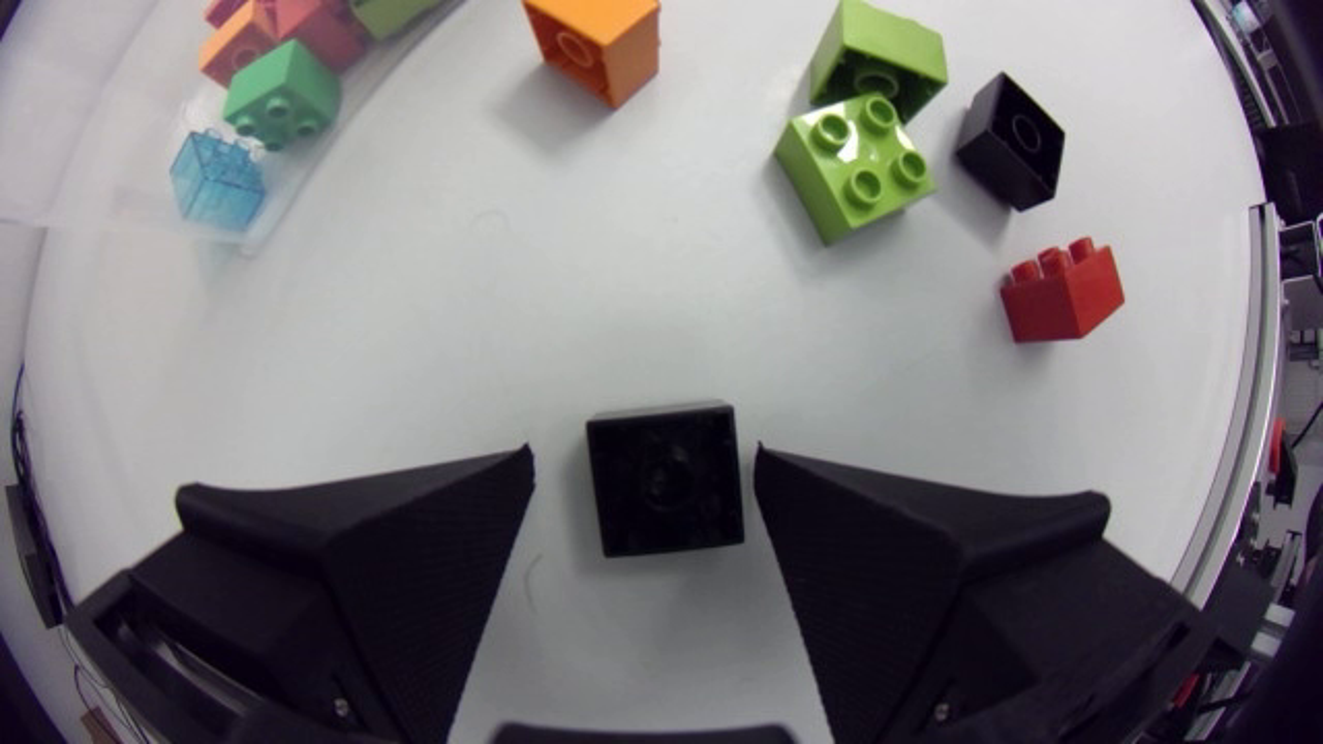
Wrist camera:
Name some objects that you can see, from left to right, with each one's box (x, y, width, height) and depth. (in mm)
orange toy brick: [523, 0, 136, 107], 95 mm
black toy brick: [587, 401, 157, 157], 97 mm
green toy brick: [775, 93, 161, 151], 101 mm
green toy brick: [810, 0, 137, 122], 91 mm
black toy brick: [957, 72, 108, 139], 103 mm

